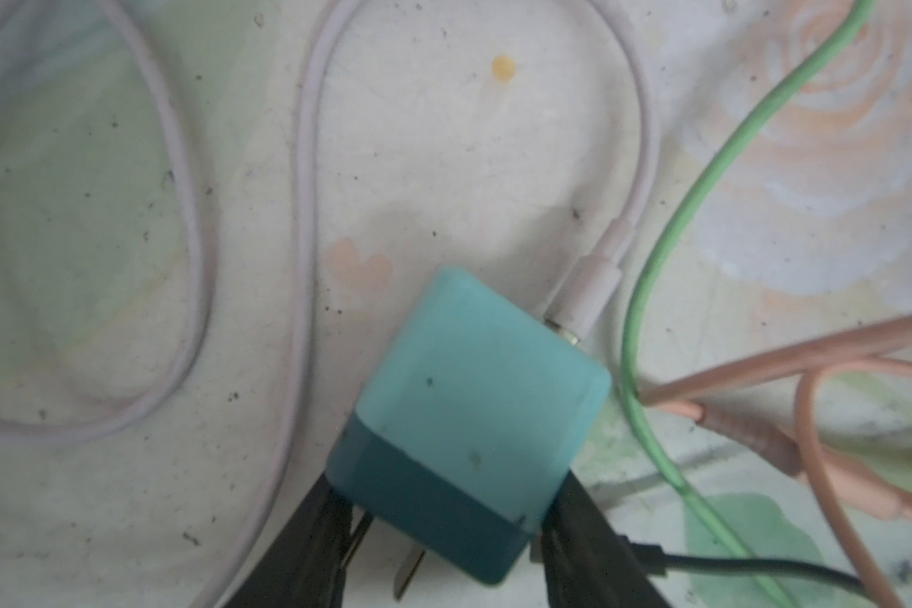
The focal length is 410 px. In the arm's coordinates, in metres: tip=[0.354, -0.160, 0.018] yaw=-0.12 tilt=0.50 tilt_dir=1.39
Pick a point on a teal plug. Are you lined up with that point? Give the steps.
Teal plug: pixel (484, 397)
Going straight down, the gripper lands at: (443, 485)
Error right in the picture ≈ 0.007 m
Error up in the picture ≈ 0.025 m
Picture right, in the arm's axes = (cos(yaw), sin(yaw)) = (cos(-0.12), sin(-0.12)) = (0.993, -0.120)
Picture up, in the arm's axes = (-sin(yaw), cos(yaw)) = (0.120, 0.993)
Move = error right × picture right + error up × picture up = 0.007 × (0.993, -0.120) + 0.025 × (0.120, 0.993) = (0.010, 0.024) m
New position = tip + move = (0.354, -0.160) + (0.010, 0.024) = (0.364, -0.136) m
Length of the move = √(0.010² + 0.024²) = 0.026 m
Lined up (within 0.02 m)? 0.026 ≥ 0.02, so no
